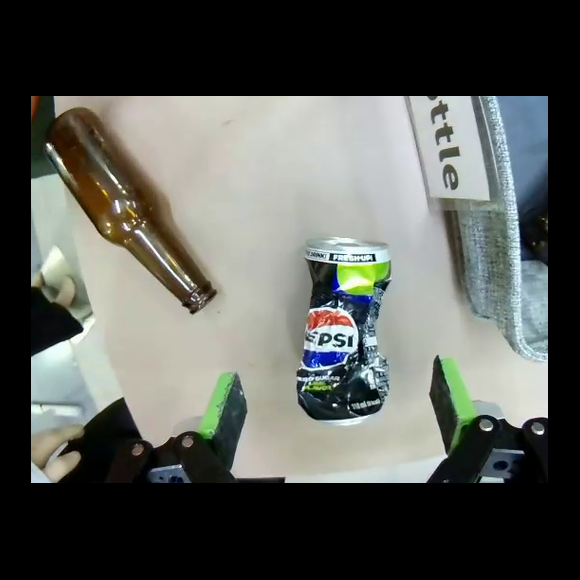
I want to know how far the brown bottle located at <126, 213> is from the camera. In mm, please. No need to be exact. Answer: 215 mm.
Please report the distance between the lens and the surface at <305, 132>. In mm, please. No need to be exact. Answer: 229 mm.
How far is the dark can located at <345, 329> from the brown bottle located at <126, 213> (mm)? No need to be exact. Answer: 169 mm.
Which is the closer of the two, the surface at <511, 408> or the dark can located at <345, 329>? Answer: The dark can located at <345, 329>.
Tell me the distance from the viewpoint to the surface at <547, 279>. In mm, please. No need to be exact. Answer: 213 mm.
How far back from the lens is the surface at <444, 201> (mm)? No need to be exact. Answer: 225 mm.
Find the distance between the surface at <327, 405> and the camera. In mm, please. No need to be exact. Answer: 226 mm.
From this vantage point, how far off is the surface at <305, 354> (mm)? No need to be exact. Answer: 231 mm.
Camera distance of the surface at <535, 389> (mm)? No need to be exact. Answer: 255 mm.
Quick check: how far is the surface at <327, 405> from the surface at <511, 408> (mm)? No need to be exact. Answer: 190 mm.
